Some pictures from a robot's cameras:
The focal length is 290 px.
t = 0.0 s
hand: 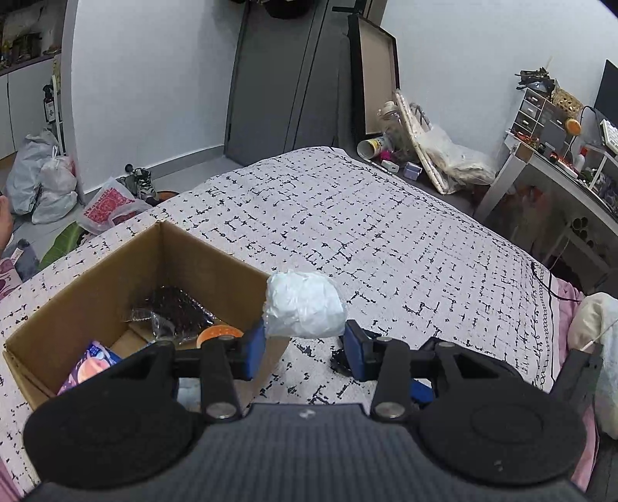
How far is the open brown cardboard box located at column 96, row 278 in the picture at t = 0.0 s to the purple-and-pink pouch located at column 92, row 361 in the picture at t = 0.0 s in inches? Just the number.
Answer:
2.9
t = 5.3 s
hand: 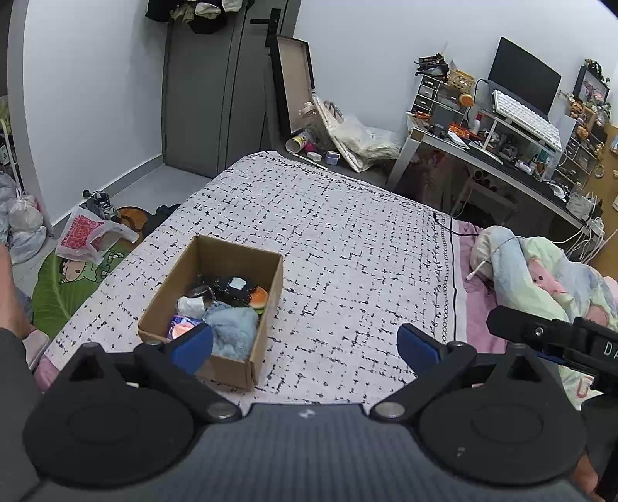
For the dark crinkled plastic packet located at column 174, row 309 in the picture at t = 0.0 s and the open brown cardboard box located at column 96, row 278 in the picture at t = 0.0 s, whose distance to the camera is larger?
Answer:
dark crinkled plastic packet
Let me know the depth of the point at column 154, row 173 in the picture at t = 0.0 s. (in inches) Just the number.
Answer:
49.4
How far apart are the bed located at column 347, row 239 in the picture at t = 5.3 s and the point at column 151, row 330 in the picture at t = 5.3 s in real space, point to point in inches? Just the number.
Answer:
17.6
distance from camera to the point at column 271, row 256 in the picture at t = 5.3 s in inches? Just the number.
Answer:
17.4
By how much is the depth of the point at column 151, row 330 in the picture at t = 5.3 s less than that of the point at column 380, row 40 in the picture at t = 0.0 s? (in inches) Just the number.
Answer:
17.3
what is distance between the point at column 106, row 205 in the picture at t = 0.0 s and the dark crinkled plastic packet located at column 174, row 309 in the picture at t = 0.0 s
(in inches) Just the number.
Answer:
37.0
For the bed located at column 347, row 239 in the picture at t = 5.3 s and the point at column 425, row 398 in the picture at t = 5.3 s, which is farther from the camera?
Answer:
bed located at column 347, row 239 in the picture at t = 5.3 s
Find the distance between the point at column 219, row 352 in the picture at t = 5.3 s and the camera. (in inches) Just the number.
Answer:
13.0
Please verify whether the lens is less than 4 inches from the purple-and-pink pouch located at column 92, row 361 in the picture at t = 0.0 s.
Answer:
no
